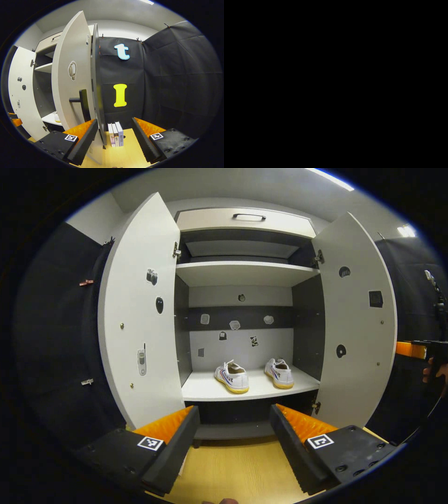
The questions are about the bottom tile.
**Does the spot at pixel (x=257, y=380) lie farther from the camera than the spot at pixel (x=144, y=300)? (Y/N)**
Y

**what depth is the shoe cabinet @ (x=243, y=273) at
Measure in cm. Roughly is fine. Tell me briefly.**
Approximately 48 centimeters.

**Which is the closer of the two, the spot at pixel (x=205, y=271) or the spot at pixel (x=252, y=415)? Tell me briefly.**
The spot at pixel (x=205, y=271).

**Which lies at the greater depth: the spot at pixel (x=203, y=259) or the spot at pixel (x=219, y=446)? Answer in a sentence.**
The spot at pixel (x=203, y=259) is further.

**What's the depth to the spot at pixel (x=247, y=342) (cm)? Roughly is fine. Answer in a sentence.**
It's 67 centimeters away.

